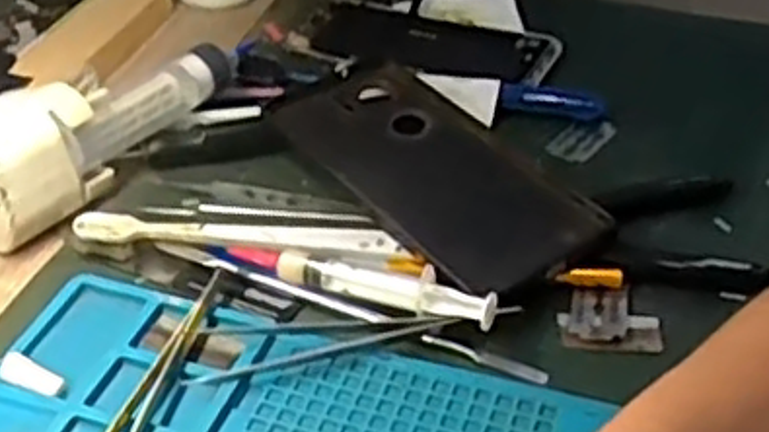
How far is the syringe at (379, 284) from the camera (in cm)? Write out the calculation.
Edges: (225, 246), (498, 315)
Physical size ≈ 11.3 cm
Apparent size = √((498 − 225)² + (315 − 246)²) = 282 px
Focal length ≈ 1090 px
Distance = focal length × physical size / apparent size = 1090 × 11.3 / 282 = 43.7 cm
